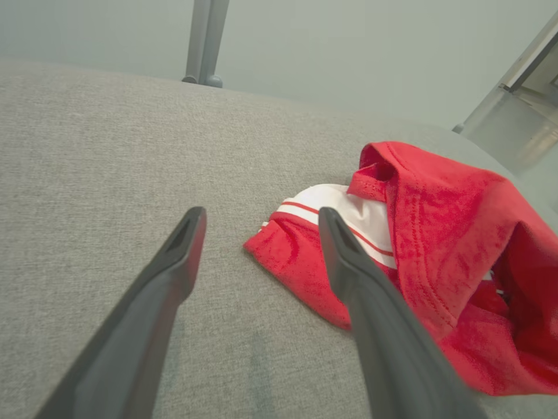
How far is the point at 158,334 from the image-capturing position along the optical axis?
66 millimetres

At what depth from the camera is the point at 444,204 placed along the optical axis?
0.653 feet

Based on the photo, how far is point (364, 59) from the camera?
0.773 m

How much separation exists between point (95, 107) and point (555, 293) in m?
0.360

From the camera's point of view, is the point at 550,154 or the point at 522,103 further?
the point at 522,103

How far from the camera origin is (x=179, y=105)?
0.296 m

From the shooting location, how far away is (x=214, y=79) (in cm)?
67.4

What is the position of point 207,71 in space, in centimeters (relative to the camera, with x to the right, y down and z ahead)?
(-17.0, -33.0, 65.7)

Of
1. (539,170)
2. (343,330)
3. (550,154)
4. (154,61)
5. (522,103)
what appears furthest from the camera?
(522,103)

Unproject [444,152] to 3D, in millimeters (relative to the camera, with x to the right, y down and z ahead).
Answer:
(260, -91, 464)

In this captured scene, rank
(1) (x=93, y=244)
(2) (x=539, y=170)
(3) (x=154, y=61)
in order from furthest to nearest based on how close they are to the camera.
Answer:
(2) (x=539, y=170) → (3) (x=154, y=61) → (1) (x=93, y=244)

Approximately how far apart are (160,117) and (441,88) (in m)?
0.983

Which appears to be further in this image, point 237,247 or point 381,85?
point 381,85

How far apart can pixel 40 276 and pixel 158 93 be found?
0.236 meters

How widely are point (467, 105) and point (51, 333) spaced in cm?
128.9

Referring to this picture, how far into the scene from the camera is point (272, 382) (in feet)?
0.495

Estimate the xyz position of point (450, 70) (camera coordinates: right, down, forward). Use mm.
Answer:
(532, -430, 899)

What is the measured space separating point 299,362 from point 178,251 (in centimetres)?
11.6

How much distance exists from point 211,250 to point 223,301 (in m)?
0.034

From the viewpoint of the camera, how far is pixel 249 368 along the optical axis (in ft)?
0.494

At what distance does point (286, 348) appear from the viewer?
0.164m

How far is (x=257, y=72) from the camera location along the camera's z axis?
2.297 feet
